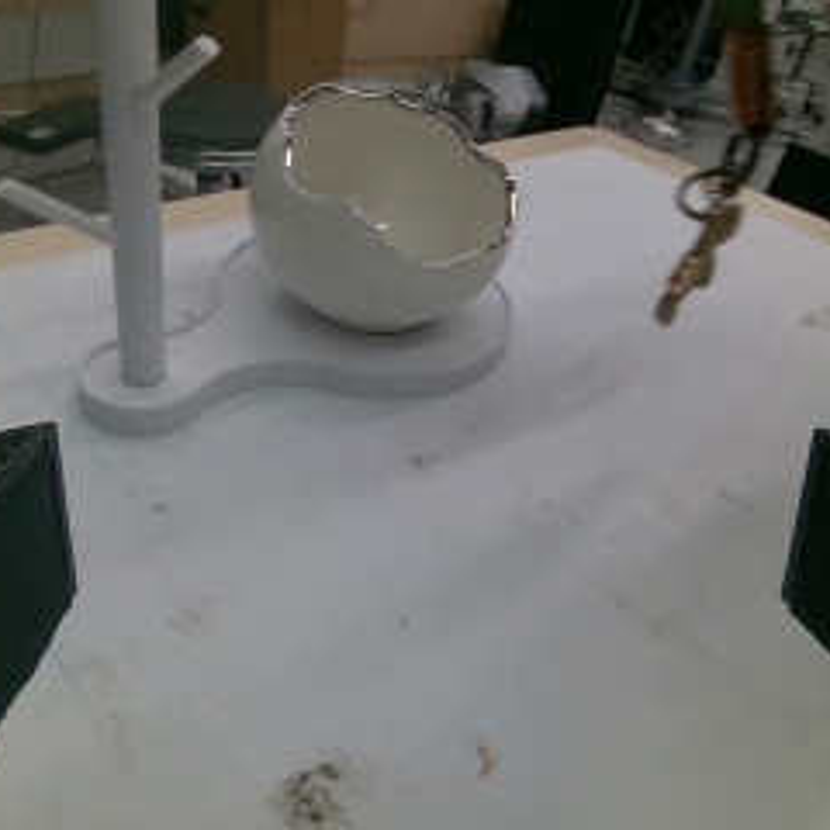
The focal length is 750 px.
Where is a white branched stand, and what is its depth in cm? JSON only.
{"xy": [254, 344], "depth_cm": 37.7}
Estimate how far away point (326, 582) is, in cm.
28.3
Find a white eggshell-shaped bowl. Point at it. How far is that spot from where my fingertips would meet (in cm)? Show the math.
Where the fingertips would meet: at (417, 464), depth ≈ 11.4 cm
White eggshell-shaped bowl: at (382, 195), depth ≈ 42.6 cm
Ahead = object depth - fingertip depth = 42.6 - 11.4 = 31.2 cm
Right of the fingertips ≈ 0.7 cm
Down from the fingertips ≈ -13.2 cm
Distance = sqrt(ahead^2 + right^2 + down^2) = sqrt(31.2^2 + 0.7^2 + (-13.2)^2) = 33.9 cm
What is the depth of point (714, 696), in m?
0.265
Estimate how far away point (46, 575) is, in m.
0.080
